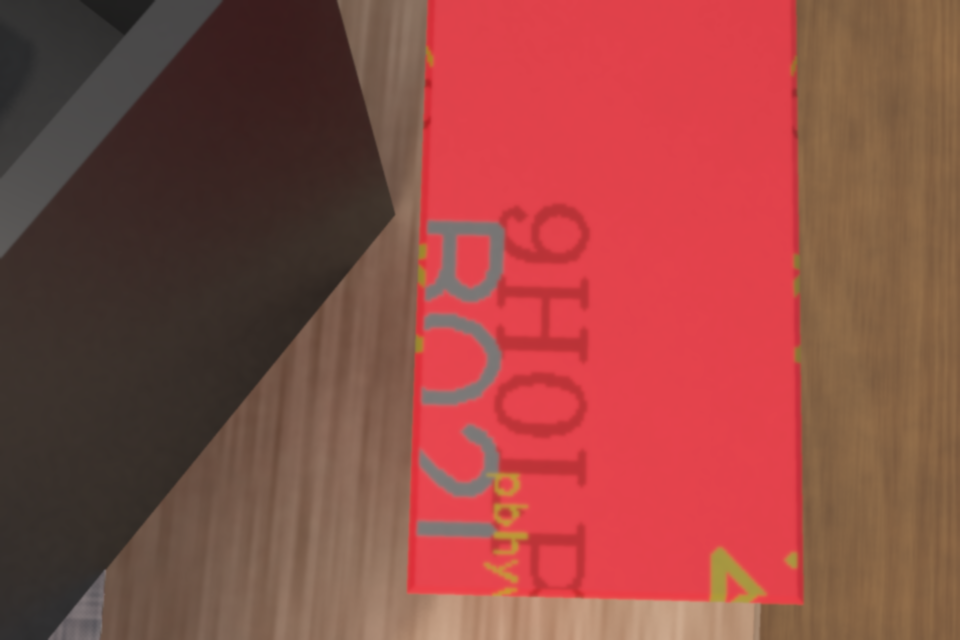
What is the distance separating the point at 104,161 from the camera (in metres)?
0.164

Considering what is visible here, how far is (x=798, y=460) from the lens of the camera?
0.127m

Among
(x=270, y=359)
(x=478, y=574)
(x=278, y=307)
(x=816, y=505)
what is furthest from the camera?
(x=816, y=505)

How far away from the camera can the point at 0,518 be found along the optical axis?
8.76 inches

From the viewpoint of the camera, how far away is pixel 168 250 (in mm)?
206

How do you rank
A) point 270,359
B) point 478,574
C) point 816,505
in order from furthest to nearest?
point 816,505 → point 270,359 → point 478,574

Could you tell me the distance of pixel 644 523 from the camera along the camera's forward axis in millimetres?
125

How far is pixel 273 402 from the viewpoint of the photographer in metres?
0.325

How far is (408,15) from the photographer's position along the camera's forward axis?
341 millimetres

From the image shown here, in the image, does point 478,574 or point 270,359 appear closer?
point 478,574

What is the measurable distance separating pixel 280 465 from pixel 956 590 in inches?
30.96

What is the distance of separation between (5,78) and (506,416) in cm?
25.4

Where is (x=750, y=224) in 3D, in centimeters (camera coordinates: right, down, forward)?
(2.8, -1.0, 13.0)

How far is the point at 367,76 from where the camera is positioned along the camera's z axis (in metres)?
0.338

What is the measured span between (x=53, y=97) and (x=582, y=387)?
0.249m

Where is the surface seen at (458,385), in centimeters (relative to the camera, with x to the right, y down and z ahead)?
(-0.2, 0.7, 12.7)

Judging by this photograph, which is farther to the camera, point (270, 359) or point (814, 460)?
point (814, 460)

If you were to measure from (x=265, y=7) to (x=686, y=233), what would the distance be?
2.98 inches

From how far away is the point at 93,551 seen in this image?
295 mm

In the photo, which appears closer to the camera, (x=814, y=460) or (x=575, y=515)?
(x=575, y=515)

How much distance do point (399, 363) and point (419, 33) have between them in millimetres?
89

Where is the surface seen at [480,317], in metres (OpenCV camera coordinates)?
(0.000, 0.000, 0.129)

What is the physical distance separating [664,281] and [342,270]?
0.659 feet
